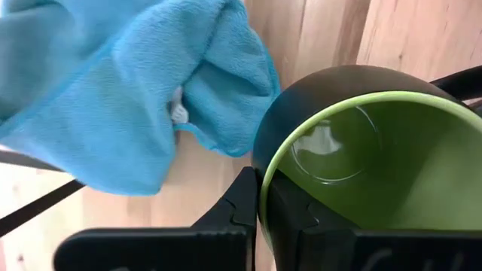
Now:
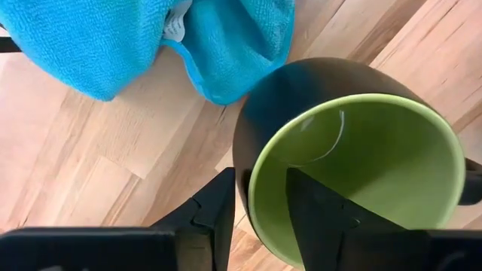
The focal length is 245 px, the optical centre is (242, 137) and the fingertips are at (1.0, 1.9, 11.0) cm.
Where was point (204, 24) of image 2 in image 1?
[199, 98]
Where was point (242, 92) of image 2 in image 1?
[256, 135]
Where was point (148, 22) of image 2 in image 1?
[158, 120]
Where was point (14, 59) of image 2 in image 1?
[85, 192]
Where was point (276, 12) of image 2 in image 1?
[250, 57]
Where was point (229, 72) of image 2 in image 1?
[235, 125]
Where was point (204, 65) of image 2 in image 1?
[213, 130]
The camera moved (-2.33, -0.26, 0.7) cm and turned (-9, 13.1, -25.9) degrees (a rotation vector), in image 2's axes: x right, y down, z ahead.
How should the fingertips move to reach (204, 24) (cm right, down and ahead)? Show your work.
Match in image 1: (199, 98)
Lens distortion: small
Without the rotation = (199, 98) rotated by (9, -13.1, 25.9) degrees = (170, 25)
Disparity in x = 170 − 204 = -34 px
Pixels from centre = 170 − 242 = -72 px
Depth = (focal length × move right − pixels from centre × move ahead) / disparity = (245 × (-2.33) − (-72) × 0.7) / (-34) = (-570.85 − (-50.4)) / (-34) = -520.45 / (-34) = 15.3 cm
Right of the camera = (x − centre x) × depth / focal length = (204 − 242) × 15.3 / 245 = -2.4 cm
Down from the camera = (y − centre y) × depth / focal length = (24 − 137) × 15.3 / 245 = -7.1 cm
Offset = (right, down, depth) − fingertips = (-2.4, -7.1, 15.3) − (1.0, 1.9, 11.0) = (-3.4, -9.0, 4.3) cm
Between the fingers? no
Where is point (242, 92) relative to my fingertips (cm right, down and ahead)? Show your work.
Match in image 1: (256, 135)
Lens distortion: small
Without the rotation = (256, 135) rotated by (9, -13.1, 25.9) degrees = (209, 91)
Disparity in x = 209 − 242 = -33 px
Pixels from centre = 209 − 242 = -33 px
Depth = (focal length × move right − pixels from centre × move ahead) / disparity = (245 × (-2.33) − (-33) × 0.7) / (-33) = (-570.85 − (-23.1)) / (-33) = -547.75 / (-33) = 16.6 cm
Right of the camera = (x − centre x) × depth / focal length = (242 − 242) × 16.6 / 245 = 0.0 cm
Down from the camera = (y − centre y) × depth / focal length = (92 − 137) × 16.6 / 245 = -3.0 cm
Offset = (right, down, depth) − fingertips = (0.0, -3.0, 16.6) − (1.0, 1.9, 11.0) = (-1.0, -4.9, 5.6) cm
Between the fingers? no
